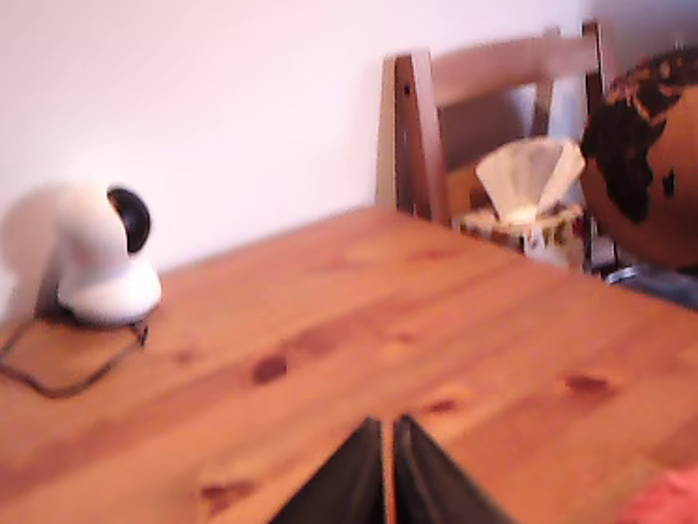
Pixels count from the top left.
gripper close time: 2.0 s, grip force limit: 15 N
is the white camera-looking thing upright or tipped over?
upright

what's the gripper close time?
The gripper close time is 2.0 s.

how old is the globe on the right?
Can't tell the globe's age from a photo.

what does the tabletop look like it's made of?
It looks like wood, with visible grain and knots.

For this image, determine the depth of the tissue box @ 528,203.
Roughly 1043 mm.

